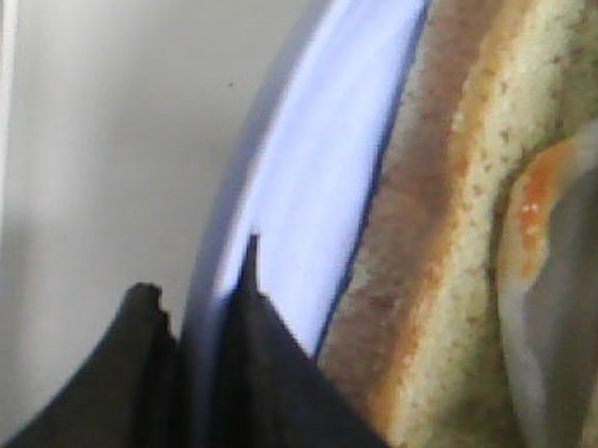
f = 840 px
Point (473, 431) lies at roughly 16.6 centimeters from the camera.
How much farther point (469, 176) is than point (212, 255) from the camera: 4.6 centimeters.
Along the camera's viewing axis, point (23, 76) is 18.4 centimeters out.
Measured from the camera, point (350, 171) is 16.7 centimeters away.
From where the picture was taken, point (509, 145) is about 16.5 centimeters away.
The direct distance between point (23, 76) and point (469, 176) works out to 9.9 centimeters.
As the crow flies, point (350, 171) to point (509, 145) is 3.0 centimeters.
